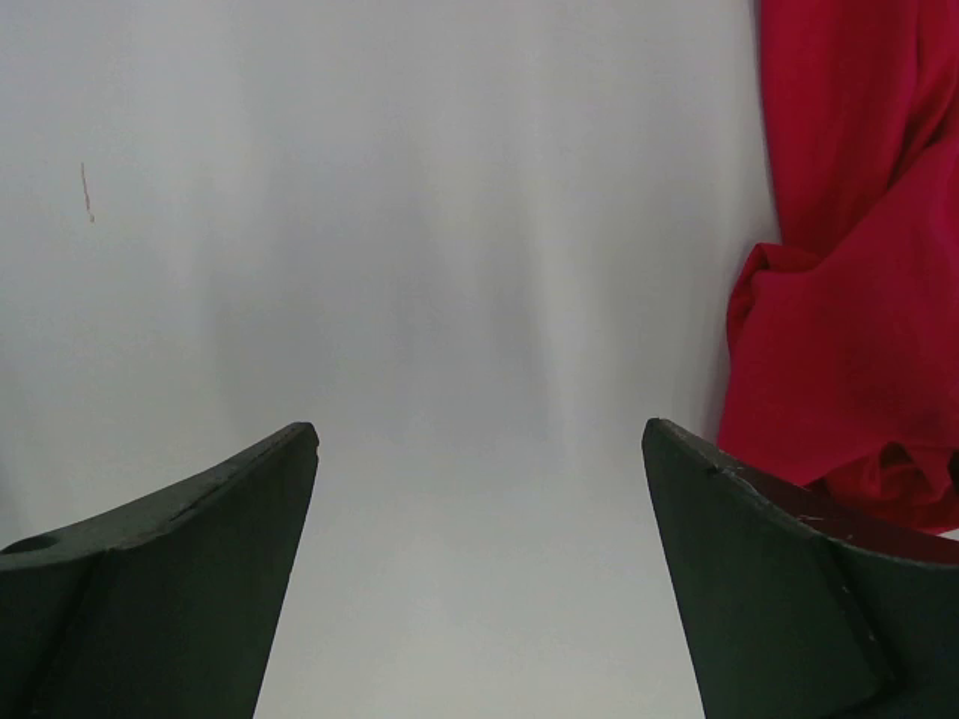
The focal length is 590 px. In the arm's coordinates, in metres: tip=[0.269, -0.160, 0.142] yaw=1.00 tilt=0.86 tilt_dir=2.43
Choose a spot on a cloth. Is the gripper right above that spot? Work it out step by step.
Cloth: pixel (844, 328)
Going straight down, the gripper lands at: (438, 391)
Gap right in the image ≈ 0.192 m
Gap up in the image ≈ 0.028 m
Image right, in the arm's axes = (cos(yaw), sin(yaw)) = (cos(1.00), sin(1.00)) = (0.540, 0.841)
Image up, in the arm's axes = (-sin(yaw), cos(yaw)) = (-0.841, 0.540)
Move = gap right × image right + gap up × image up = 0.192 × (0.540, 0.841) + 0.028 × (-0.841, 0.540) = (0.080, 0.177) m
Target = tip + move = (0.269, -0.160) + (0.080, 0.177) = (0.349, 0.017) m
Distance to move = √(0.080² + 0.177²) = 0.194 m
Lined up (within 0.02 m)? 0.194 ≥ 0.02, so no
